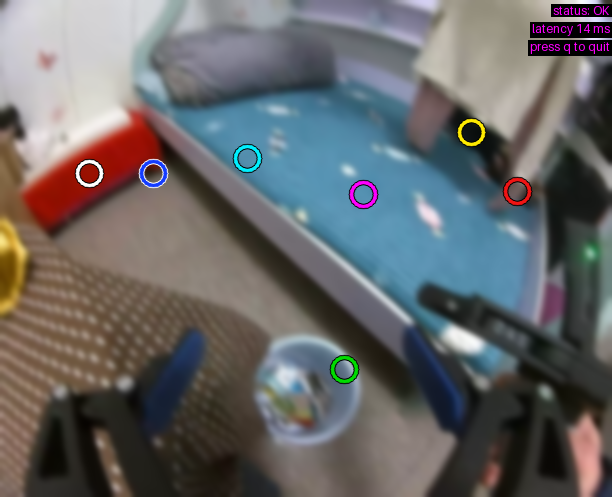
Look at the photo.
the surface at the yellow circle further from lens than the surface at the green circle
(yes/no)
yes
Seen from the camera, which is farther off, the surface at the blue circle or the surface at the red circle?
the surface at the blue circle
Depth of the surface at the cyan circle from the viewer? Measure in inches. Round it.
approximately 28 inches
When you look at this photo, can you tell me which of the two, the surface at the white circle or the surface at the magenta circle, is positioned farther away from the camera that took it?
the surface at the white circle
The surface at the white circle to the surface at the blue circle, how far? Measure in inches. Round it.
approximately 16 inches
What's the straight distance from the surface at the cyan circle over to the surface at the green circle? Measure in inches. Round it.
approximately 24 inches
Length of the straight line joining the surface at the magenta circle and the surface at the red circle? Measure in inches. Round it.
approximately 20 inches
